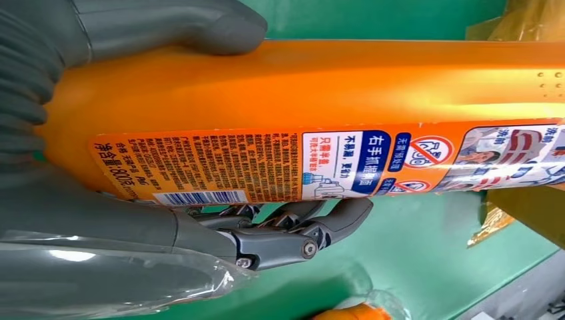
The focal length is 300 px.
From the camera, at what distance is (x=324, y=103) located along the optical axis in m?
0.10

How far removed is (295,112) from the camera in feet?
0.33

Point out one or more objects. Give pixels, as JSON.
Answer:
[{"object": "orange bottle", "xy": [320, 80]}]

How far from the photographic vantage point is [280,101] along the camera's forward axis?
0.10 m

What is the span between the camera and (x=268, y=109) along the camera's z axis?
0.10 m

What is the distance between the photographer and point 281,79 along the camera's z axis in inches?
3.81
